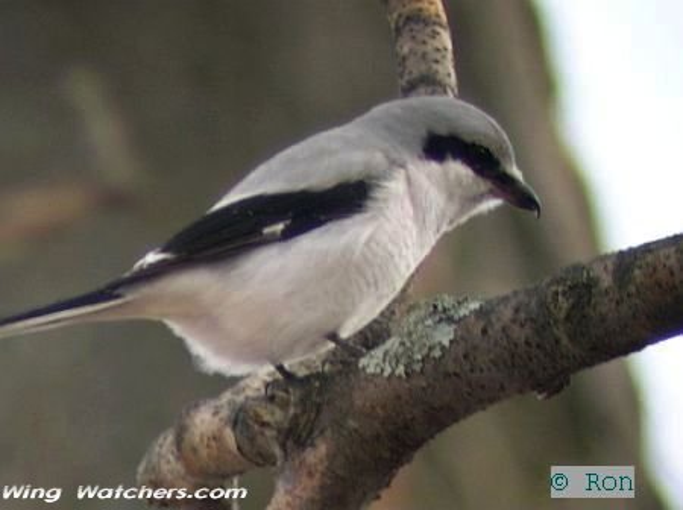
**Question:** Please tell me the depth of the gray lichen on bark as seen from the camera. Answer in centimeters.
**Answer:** 62.3

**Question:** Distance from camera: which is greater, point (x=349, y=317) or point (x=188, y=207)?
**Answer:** point (x=188, y=207)

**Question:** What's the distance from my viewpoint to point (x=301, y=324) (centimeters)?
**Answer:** 72.4

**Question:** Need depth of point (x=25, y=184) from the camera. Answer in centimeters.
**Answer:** 89.7

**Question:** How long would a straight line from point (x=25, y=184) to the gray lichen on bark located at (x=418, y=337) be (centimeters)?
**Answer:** 33.3

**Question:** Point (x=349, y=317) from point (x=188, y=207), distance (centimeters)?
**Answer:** 19.6

